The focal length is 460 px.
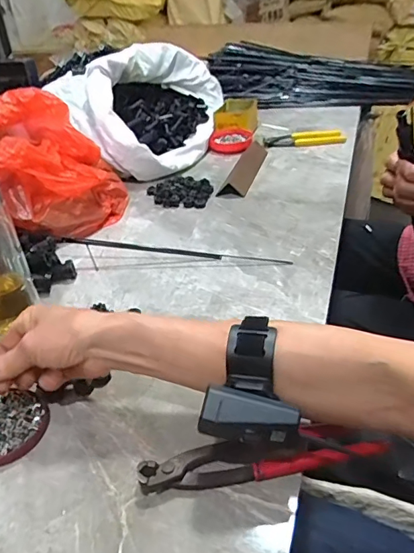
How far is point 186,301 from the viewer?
1.837 feet

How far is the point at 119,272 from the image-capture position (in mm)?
624

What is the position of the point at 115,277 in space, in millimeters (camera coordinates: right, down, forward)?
(-122, 3, 614)

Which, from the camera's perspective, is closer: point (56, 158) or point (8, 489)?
point (8, 489)

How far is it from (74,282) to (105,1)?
194.0cm

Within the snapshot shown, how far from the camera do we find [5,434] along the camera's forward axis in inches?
15.48

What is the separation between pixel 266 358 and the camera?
0.337 m

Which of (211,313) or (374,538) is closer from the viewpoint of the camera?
(374,538)

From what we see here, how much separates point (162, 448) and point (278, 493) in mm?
103

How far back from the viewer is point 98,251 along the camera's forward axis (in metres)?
0.662

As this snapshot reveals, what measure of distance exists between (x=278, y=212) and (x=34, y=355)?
1.584 ft

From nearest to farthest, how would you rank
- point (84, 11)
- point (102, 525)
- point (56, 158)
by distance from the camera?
point (102, 525) < point (56, 158) < point (84, 11)

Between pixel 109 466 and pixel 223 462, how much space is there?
3.77 inches

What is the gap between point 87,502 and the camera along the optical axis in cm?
34.4

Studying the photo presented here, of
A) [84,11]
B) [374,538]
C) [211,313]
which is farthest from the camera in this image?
[84,11]

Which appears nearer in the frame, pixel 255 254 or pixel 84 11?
pixel 255 254

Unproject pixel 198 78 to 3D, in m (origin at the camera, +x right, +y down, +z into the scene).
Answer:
(-0.019, -0.426, 1.053)

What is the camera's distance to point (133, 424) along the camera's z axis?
1.338 ft

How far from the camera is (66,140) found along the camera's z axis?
778mm

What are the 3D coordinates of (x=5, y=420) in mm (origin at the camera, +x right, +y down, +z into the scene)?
(-185, 132, 407)

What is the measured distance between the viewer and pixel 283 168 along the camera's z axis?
0.897 metres

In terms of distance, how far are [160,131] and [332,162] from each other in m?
0.332

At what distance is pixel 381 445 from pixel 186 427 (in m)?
0.162
